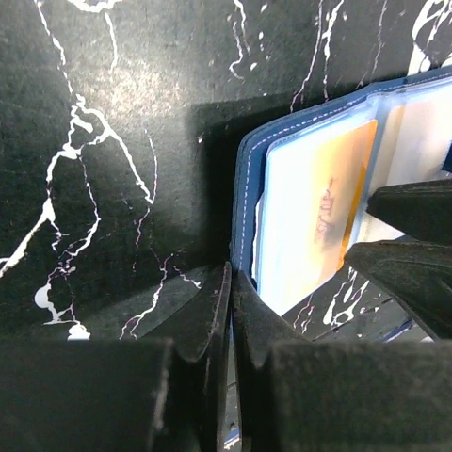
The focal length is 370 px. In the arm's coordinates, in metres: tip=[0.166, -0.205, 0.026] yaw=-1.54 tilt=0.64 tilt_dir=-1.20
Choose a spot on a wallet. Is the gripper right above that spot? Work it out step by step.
Wallet: pixel (310, 169)
Going straight down, the gripper lands at: (213, 257)
Gap right in the image ≈ 0.032 m
Gap up in the image ≈ 0.041 m
Image right, in the arm's axes = (cos(yaw), sin(yaw)) = (cos(-1.54), sin(-1.54)) = (0.031, -1.000)
Image up, in the arm's axes = (-sin(yaw), cos(yaw)) = (1.000, 0.031)
Move = gap right · image right + gap up · image up = 0.032 · (0.031, -1.000) + 0.041 · (1.000, 0.031) = (0.042, -0.031) m
Goal = tip + move = (0.166, -0.205) + (0.042, -0.031) = (0.208, -0.236) m
Distance to move = √(0.042² + (-0.031)²) = 0.052 m
Lined up (within 0.02 m)? 0.052 ≥ 0.02, so no
